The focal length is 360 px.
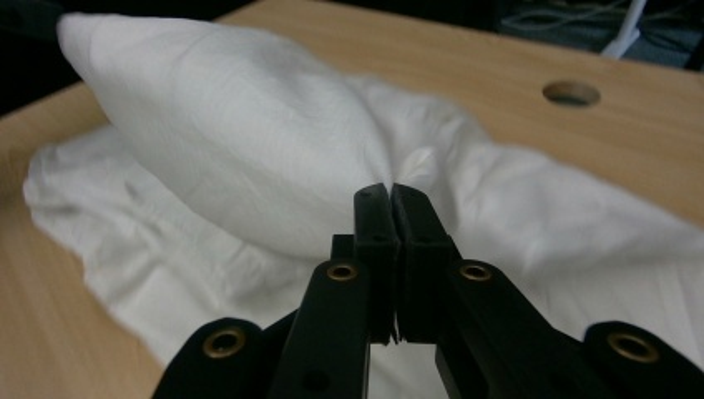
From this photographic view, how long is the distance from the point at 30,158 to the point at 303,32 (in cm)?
36.7

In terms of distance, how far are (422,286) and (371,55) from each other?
1.372ft

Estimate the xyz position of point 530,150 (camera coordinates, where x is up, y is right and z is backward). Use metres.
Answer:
(0.040, 0.146, -0.294)

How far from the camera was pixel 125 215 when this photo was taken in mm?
277

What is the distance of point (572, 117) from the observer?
31.7 centimetres

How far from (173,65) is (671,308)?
26.0 centimetres

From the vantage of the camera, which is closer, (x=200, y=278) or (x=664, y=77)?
(x=200, y=278)

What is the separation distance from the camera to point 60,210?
29.6 cm

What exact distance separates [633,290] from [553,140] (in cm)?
14.6

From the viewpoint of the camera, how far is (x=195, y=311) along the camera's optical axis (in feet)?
0.709

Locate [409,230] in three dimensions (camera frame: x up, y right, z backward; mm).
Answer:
(-7, 13, -82)

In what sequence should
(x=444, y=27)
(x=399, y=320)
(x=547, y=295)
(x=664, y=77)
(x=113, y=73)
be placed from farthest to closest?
(x=444, y=27)
(x=664, y=77)
(x=547, y=295)
(x=113, y=73)
(x=399, y=320)

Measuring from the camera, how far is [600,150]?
284 millimetres

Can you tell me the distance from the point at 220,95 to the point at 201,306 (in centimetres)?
14.0

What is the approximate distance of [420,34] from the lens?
47.1 centimetres

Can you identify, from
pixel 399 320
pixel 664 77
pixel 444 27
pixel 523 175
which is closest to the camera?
pixel 399 320

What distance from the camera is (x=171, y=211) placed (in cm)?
27.1

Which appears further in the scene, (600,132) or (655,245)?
(600,132)

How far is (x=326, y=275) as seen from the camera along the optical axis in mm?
71

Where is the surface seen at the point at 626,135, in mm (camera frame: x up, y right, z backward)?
(52, 225, -292)

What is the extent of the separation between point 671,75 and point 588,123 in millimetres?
119

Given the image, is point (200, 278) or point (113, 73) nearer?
point (113, 73)

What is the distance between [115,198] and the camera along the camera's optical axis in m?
0.289
